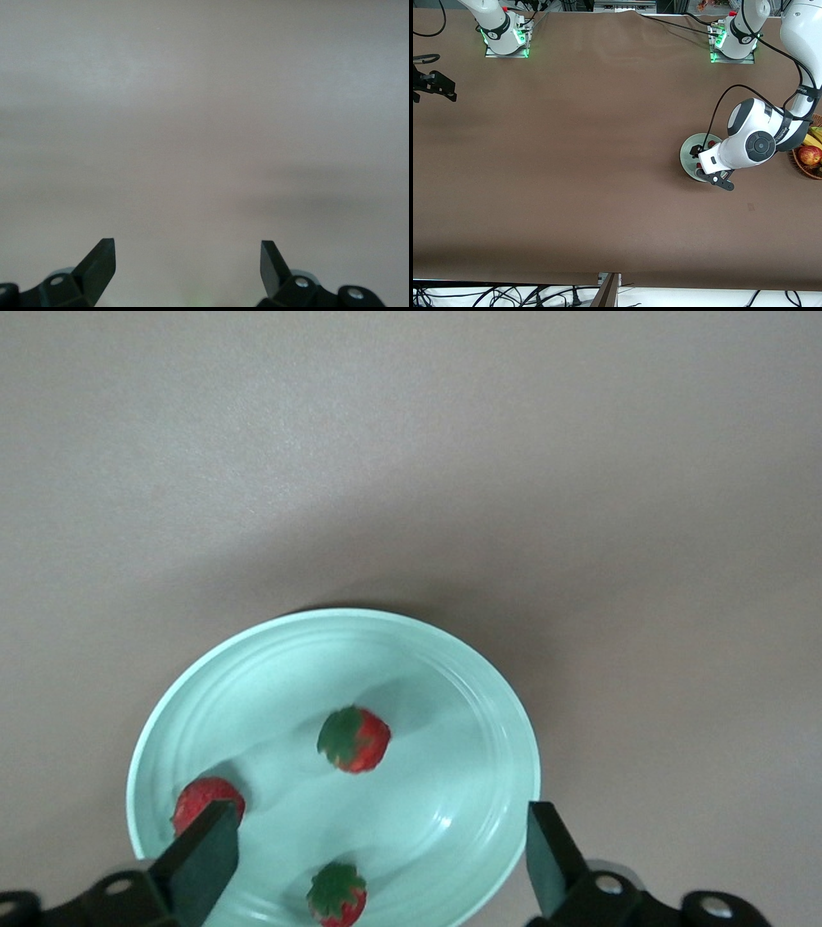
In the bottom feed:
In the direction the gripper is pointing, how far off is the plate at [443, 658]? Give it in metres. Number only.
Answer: 0.082
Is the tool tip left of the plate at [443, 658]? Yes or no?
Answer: Yes
